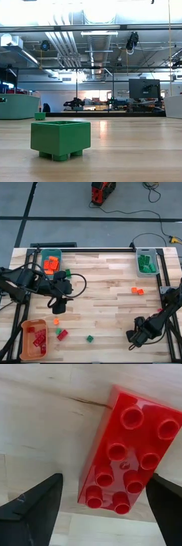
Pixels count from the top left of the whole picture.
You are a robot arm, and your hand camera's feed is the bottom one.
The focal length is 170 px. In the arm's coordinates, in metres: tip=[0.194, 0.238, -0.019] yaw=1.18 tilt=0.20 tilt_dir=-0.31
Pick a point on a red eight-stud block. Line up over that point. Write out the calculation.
Red eight-stud block: at (127, 455)
Spot straight below the gripper: (107, 481)
Gap right in the picture ≈ 0.007 m
Gap up in the picture ≈ 0.031 m
Picture right, in the arm's axes = (cos(yaw), sin(yaw)) = (cos(1.18), sin(1.18)) = (0.381, 0.925)
Picture up, in the arm's axes = (-sin(yaw), cos(yaw)) = (-0.925, 0.381)
Move = gap right × picture right + gap up × picture up = 0.007 × (0.381, 0.925) + 0.031 × (-0.925, 0.381) = (-0.026, 0.018) m
New position = tip + move = (0.194, 0.238) + (-0.026, 0.018) = (0.168, 0.256) m
Length of the move = √((-0.026)² + 0.018²) = 0.032 m
Lined up to begin with (within 0.02 m)? 0.032 ≥ 0.02, so no
